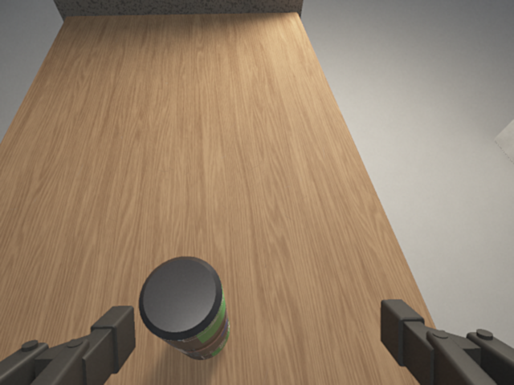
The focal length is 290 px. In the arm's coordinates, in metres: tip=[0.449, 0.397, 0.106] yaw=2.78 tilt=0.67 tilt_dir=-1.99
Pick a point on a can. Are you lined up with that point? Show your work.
Can: at (186, 306)
Where the gripper would land, going straight down: (250, 360)
Offset right in the image ≈ -0.041 m
Offset up in the image ≈ 0.019 m
Image right, in the arm's axes = (cos(yaw), sin(yaw)) = (cos(2.78), sin(2.78)) = (-0.935, 0.354)
Image up, in the arm's axes = (-sin(yaw), cos(yaw)) = (-0.354, -0.935)
Move = offset right × image right + offset up × image up = -0.041 × (-0.935, 0.354) + 0.019 × (-0.354, -0.935) = (0.032, -0.032) m
Target = tip + move = (0.449, 0.397) + (0.032, -0.032) = (0.481, 0.365) m
Distance to move = √(0.032² + (-0.032)²) = 0.045 m
Lined up (within 0.02 m)? 0.045 ≥ 0.02, so no
